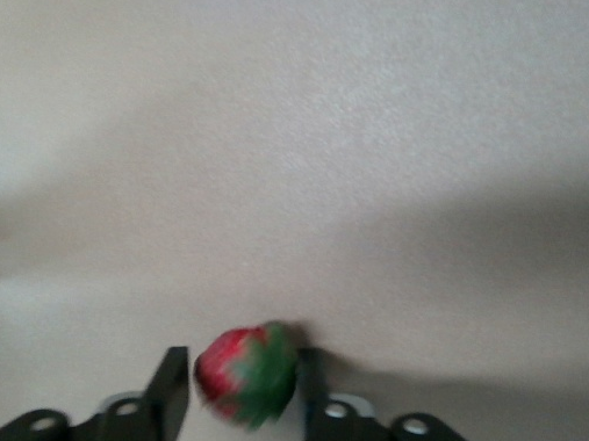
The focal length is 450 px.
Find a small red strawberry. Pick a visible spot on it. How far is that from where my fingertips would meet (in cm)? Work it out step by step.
Where the fingertips would meet: pixel (245, 374), depth ≈ 16.4 cm
Small red strawberry: pixel (244, 374), depth ≈ 13.5 cm
Forward = object depth − fingertip depth = 13.5 − 16.4 = -2.9 cm
Right of the fingertips ≈ 0.2 cm
Down from the fingertips ≈ -1.0 cm
Straight-line distance = √(forward² + right² + down²) = √((-2.9)² + 0.2² + (-1.0)²) = 3.1 cm
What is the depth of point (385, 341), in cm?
14.2
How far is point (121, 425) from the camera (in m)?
0.11
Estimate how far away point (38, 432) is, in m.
0.10
